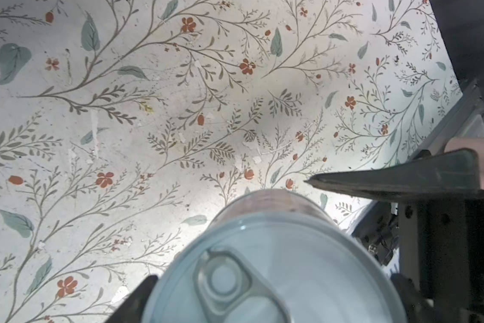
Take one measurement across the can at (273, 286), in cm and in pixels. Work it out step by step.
Physical span ~ 6.4 cm
Edge pixels: (155, 286), (392, 286)
Apparent span = 392 - 155 = 237 px
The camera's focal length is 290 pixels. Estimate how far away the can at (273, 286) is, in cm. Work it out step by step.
Depth = focal length * physical span / apparent span = 290 * 6.4 / 237 = 7.8 cm
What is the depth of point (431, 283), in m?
0.168
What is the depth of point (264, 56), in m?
0.346
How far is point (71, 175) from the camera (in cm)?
25.1
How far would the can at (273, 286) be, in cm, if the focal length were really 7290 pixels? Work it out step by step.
Depth = focal length * physical span / apparent span = 7290 * 6.4 / 237 = 196.9 cm
